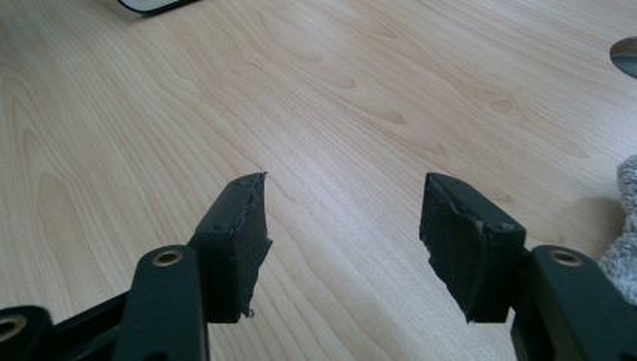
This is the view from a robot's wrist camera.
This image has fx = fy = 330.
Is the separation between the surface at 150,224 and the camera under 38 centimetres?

yes

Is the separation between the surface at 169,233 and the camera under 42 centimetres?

yes

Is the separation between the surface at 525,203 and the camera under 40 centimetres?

yes

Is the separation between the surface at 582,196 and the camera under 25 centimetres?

yes

